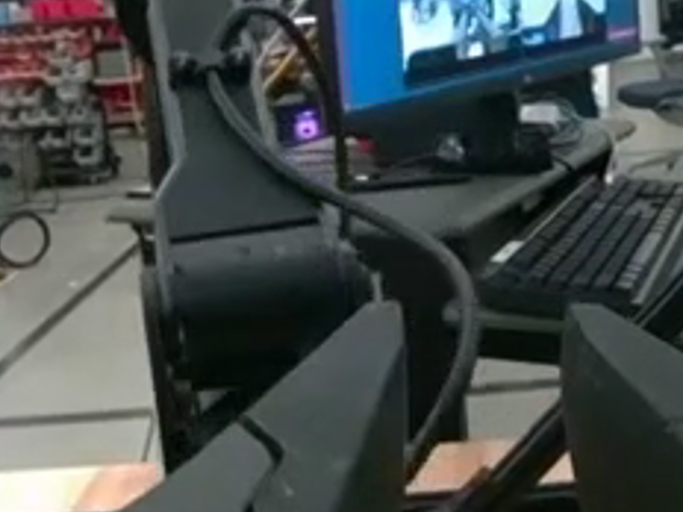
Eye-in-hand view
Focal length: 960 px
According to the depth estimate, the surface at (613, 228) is 0.996 meters from the camera.
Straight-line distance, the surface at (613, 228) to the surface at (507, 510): 0.472 meters.
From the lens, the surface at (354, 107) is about 0.888 meters away.
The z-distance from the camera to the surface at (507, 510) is 0.605 meters.
